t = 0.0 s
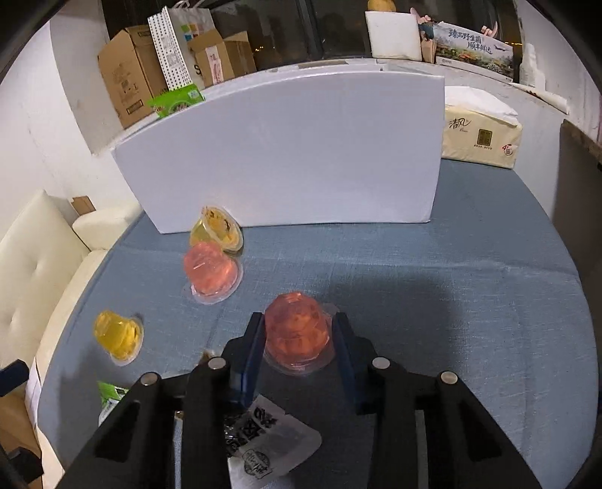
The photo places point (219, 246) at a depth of 16.9 centimetres.
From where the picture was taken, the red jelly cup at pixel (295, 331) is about 11.1 centimetres away.
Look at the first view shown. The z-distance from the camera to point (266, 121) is 12.8 centimetres.
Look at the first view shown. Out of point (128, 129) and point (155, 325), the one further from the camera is point (128, 129).
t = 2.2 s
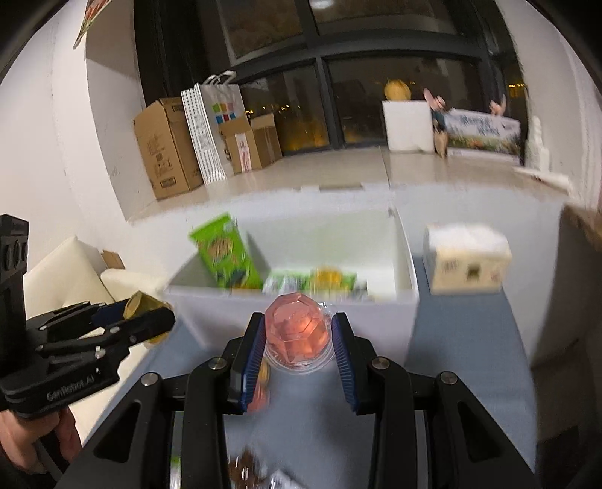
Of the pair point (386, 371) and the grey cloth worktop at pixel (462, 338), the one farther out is the grey cloth worktop at pixel (462, 338).
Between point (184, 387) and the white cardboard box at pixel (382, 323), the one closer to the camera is point (184, 387).
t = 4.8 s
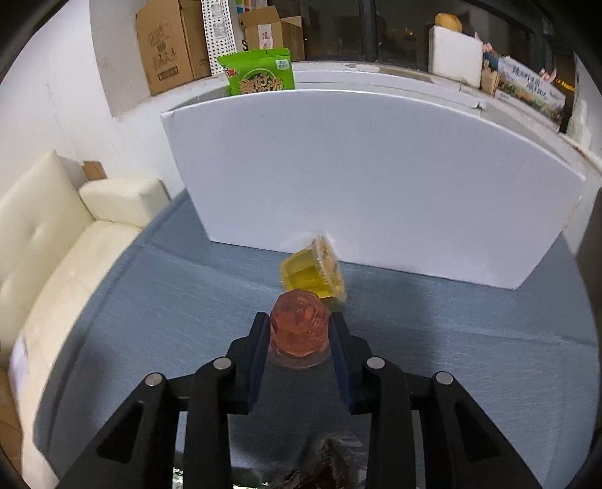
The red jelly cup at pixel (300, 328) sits 11.5 centimetres from the camera.
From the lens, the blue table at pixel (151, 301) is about 16.0 centimetres away.
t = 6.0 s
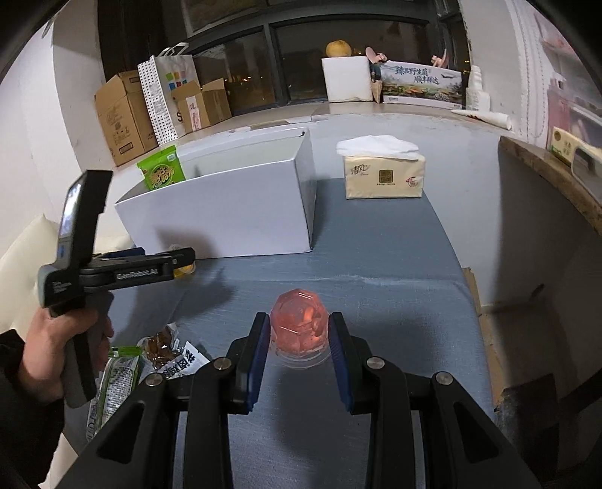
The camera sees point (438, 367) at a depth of 15.1 centimetres.
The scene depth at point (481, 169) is 39.9 centimetres.
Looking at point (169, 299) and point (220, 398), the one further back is point (169, 299).
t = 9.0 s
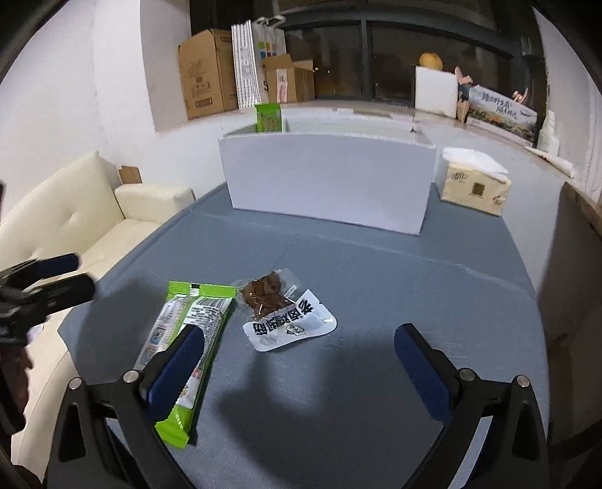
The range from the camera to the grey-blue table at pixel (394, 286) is 21.4 centimetres.
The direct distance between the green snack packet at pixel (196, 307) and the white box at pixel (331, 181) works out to 20.7 centimetres.
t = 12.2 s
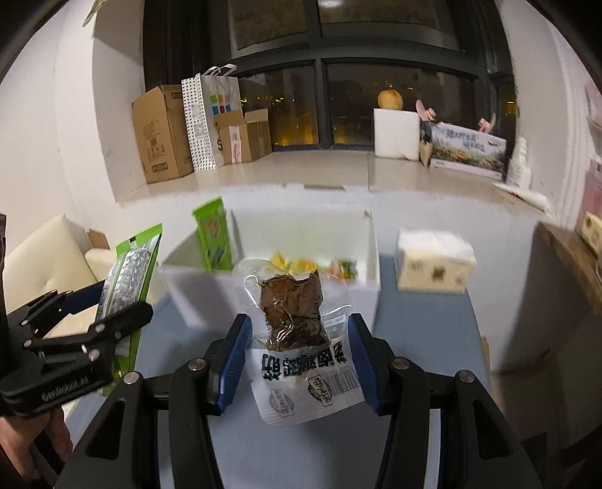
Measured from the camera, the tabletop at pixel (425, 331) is 29.1 centimetres away.
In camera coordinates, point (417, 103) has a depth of 64.3 centimetres.
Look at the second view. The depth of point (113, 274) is 91.1 centimetres.
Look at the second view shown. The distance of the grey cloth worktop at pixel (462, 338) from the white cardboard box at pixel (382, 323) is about 15.5 centimetres.
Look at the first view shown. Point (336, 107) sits 11.4 centimetres from the camera.
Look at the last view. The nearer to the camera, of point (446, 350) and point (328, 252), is point (446, 350).
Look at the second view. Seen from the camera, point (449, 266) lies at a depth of 27.5 centimetres.
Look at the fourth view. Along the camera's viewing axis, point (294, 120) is 43.4 centimetres out.
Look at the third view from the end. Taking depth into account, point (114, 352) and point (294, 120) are 51.9 centimetres apart.
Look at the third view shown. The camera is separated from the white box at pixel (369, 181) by 11.2 centimetres.
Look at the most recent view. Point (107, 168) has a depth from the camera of 61.3 centimetres.
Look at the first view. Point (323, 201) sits 17.3 centimetres from the camera.
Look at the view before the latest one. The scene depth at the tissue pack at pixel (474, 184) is 29.2 centimetres.
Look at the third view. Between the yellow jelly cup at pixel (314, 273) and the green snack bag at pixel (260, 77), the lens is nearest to the yellow jelly cup.
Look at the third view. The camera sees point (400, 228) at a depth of 12.9 centimetres.
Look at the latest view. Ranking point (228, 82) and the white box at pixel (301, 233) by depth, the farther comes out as point (228, 82).
